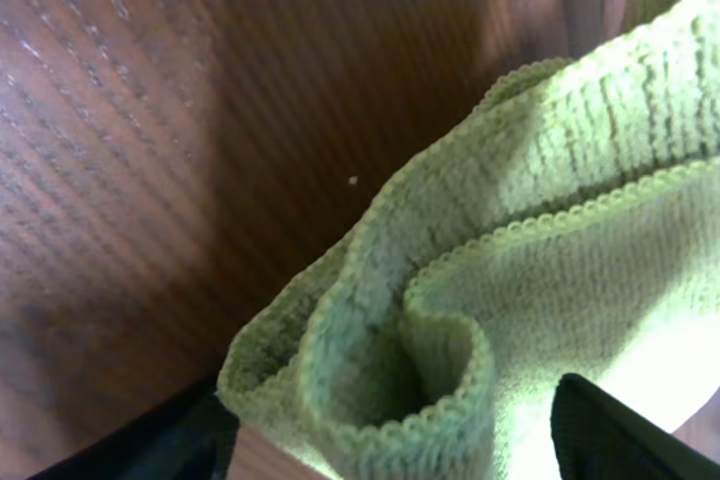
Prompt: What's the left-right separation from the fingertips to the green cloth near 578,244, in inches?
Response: Right: 1.5 in

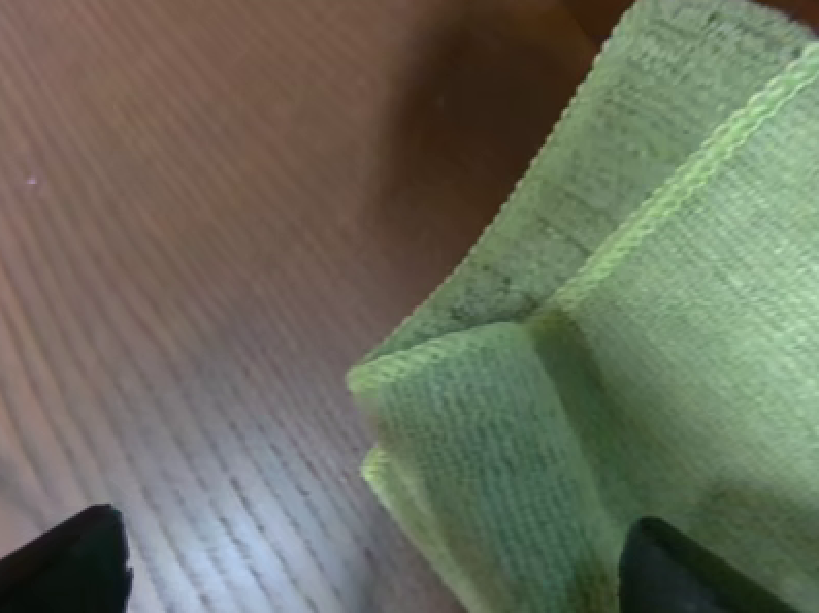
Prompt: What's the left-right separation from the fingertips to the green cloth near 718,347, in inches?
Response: Right: 2.2 in

